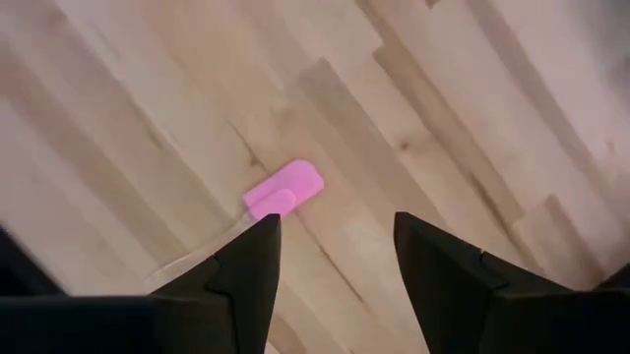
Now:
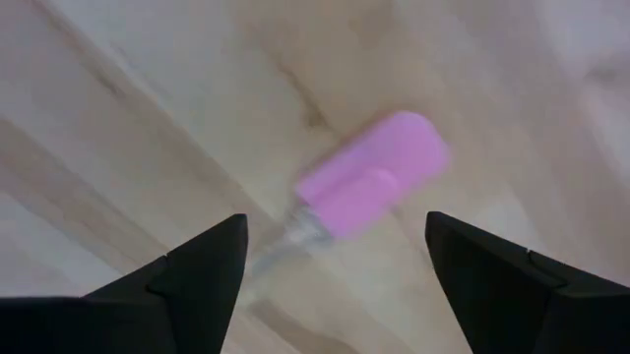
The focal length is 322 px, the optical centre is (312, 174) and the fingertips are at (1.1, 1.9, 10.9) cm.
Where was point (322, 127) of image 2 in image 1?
[258, 166]
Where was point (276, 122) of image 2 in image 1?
[234, 162]
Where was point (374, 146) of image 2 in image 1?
[284, 177]
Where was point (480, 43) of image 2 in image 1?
[338, 126]
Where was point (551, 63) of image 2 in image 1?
[376, 137]
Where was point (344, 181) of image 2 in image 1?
[269, 196]
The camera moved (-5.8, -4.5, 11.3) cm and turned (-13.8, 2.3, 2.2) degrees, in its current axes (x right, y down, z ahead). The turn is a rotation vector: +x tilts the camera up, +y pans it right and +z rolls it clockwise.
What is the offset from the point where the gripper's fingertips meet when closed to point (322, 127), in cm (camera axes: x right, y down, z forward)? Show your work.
Same point in image 1: (258, 166)
Lens distortion: small
With the camera's turn undone = (258, 166) rotated by (13.8, -2.3, -2.2) degrees = (241, 88)
Disparity in x = 241 − 322 = -81 px
Pixels from centre = 241 − 312 = -71 px
Depth = (focal length × move right − pixels from centre × move ahead) / disparity = (322 × (-5.8) − (-71) × 11.3) / (-81) = (-1867.6 − (-802.3)) / (-81) = -1065.3 / (-81) = 13.2 cm
Right of the camera = (x − centre x) × depth / focal length = (322 − 312) × 13.2 / 322 = 0.4 cm
Down from the camera = (y − centre y) × depth / focal length = (127 − 174) × 13.2 / 322 = -1.9 cm
Offset = (right, down, depth) − fingertips = (0.4, -1.9, 13.2) − (1.1, 1.9, 10.9) = (-0.7, -3.8, 2.3) cm
Between the fingers? no
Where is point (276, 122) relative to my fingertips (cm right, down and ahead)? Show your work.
Same point in image 1: (234, 162)
Lens distortion: small
With the camera's turn undone = (234, 162) rotated by (13.8, -2.3, -2.2) degrees = (215, 85)
Disparity in x = 215 − 276 = -61 px
Pixels from centre = 215 − 312 = -97 px
Depth = (focal length × move right − pixels from centre × move ahead) / disparity = (322 × (-5.8) − (-97) × 11.3) / (-61) = (-1867.6 − (-1096.1)) / (-61) = -771.5 / (-61) = 12.6 cm
Right of the camera = (x − centre x) × depth / focal length = (276 − 312) × 12.6 / 322 = -1.4 cm
Down from the camera = (y − centre y) × depth / focal length = (122 − 174) × 12.6 / 322 = -2.0 cm
Offset = (right, down, depth) − fingertips = (-1.4, -2.0, 12.6) − (1.1, 1.9, 10.9) = (-2.5, -3.9, 1.7) cm
Between the fingers? no
